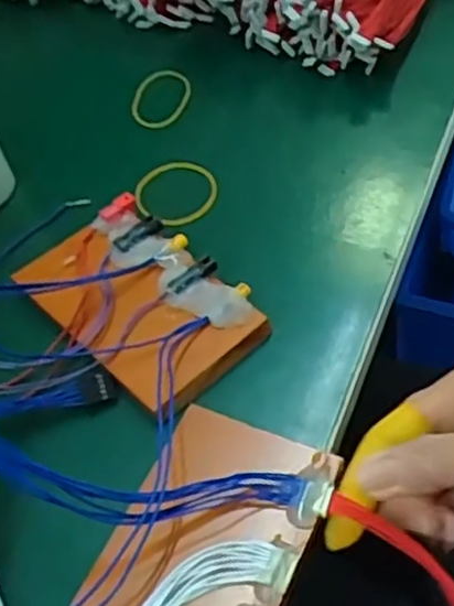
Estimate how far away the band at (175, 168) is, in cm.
43.7
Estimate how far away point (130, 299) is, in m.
0.368
